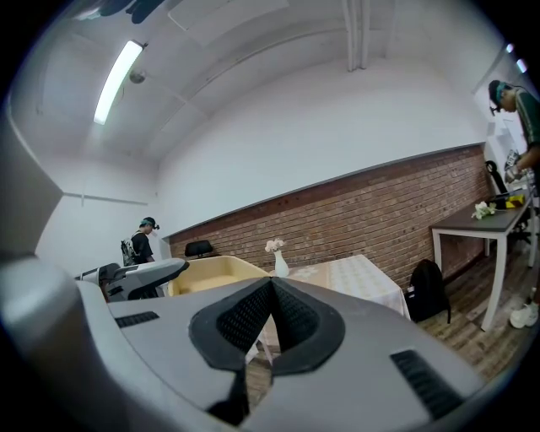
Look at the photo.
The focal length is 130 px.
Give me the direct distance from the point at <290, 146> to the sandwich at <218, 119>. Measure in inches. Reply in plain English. I can't see the sandwich here.
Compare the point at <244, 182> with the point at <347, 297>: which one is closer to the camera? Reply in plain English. The point at <347, 297> is nearer the lens.
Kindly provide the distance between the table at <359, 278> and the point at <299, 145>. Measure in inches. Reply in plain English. Somewhere around 47 inches.
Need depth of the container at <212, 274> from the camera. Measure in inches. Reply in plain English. About 9 inches from the camera.
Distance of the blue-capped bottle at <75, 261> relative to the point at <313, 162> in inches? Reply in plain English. I can't find the blue-capped bottle in this picture.
